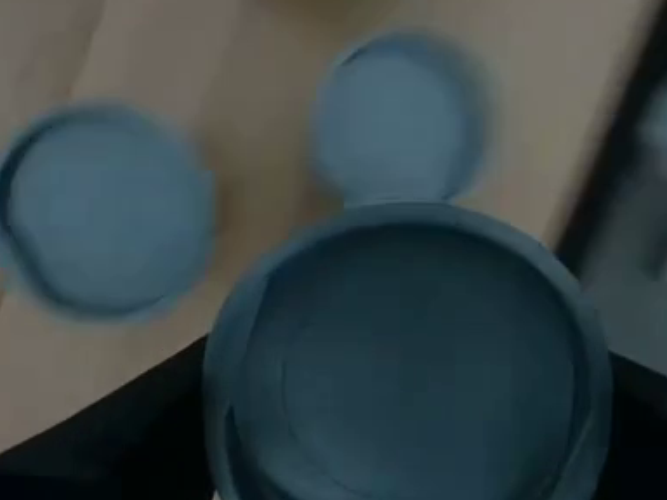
How far into the scene is the spot at <405, 361>, counting from the camera? Roughly is fine.

Roughly 10 centimeters from the viewpoint.

How far apart, point to point, are the spot at <572, 18> and the spot at <145, 254>? Roughly is fine.

About 19 centimeters apart.

If I drew a straight line from the spot at <532, 209> to the spot at <339, 66>, how long would it be? Roughly is fine.

Roughly 10 centimeters.

Report the depth value at the spot at <339, 66>. Roughly is fine.

Estimated at 19 centimeters.

